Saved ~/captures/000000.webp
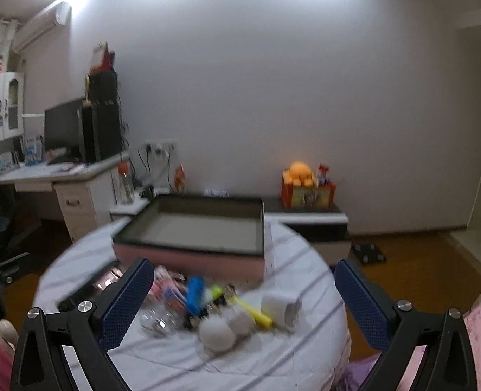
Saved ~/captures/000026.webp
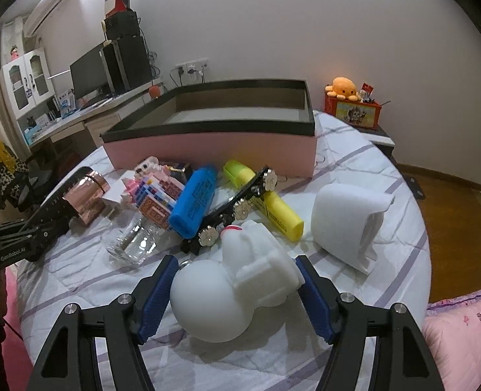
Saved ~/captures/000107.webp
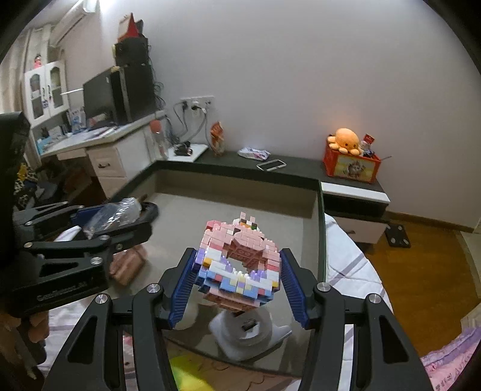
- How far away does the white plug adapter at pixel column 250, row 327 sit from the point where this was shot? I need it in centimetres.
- 10.1 centimetres
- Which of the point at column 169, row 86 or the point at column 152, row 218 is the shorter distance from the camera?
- The point at column 152, row 218
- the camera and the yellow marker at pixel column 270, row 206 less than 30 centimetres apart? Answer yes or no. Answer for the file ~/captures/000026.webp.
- Yes
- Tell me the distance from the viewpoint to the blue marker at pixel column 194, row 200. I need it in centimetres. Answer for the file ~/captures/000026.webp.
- 14.5 centimetres
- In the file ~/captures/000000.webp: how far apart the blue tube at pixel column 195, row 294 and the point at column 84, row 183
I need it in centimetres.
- 103.7 centimetres
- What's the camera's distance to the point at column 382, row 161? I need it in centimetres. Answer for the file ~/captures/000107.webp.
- 98.1 centimetres
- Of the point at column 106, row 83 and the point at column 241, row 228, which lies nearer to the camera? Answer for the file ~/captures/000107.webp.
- The point at column 241, row 228
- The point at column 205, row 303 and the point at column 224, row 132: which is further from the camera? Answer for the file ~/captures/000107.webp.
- The point at column 224, row 132
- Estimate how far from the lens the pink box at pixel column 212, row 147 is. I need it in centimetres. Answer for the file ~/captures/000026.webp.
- 20.3 centimetres
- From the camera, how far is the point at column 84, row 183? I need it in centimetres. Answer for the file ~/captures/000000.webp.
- 93.8 centimetres
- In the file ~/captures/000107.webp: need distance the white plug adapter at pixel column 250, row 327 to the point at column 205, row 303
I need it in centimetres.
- 7.8 centimetres
